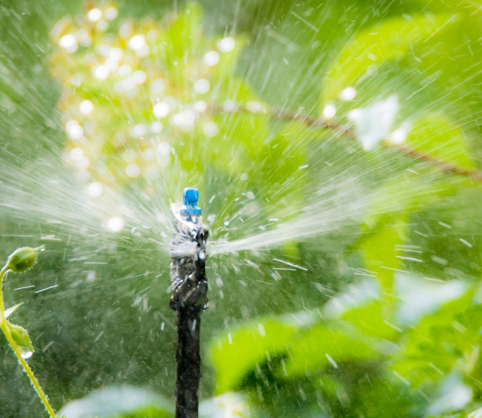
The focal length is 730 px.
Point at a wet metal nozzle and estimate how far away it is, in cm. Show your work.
Position in the image: (189, 254)
Edges: (189, 187), (189, 308)
Apparent size = 308 - 187 = 121 px
Physical size ≈ 4.7 cm
Depth = focal length × physical size / apparent size = 730 × 4.7 / 121 = 28.4 cm
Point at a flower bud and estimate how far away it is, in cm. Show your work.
Position in the image: (23, 258)
Edges: (7, 268), (44, 246)
Apparent size = √((44 - 7)² + (268 - 246)²) = 43 px
Physical size ≈ 1.5 cm
Depth = focal length × physical size / apparent size = 730 × 1.5 / 43 = 25.5 cm
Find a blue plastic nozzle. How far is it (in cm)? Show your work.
Position in the image: (190, 202)
Edges: (190, 215), (191, 187)
Apparent size = √((191 - 190)² + (215 - 187)²) = 28 px
Physical size ≈ 1.2 cm
Depth = focal length × physical size / apparent size = 730 × 1.2 / 28 = 31.3 cm
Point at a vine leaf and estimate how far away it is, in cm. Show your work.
Position in the image: (379, 48)
Edges: (323, 82), (457, 15)
Apparent size = √((457 - 323)² + (82 - 15)²) = 150 px
Physical size ≈ 8.3 cm
Depth = focal length × physical size / apparent size = 730 × 8.3 / 150 = 40.4 cm
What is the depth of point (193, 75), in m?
0.545
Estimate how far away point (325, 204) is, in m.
0.509
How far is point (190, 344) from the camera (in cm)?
27.1
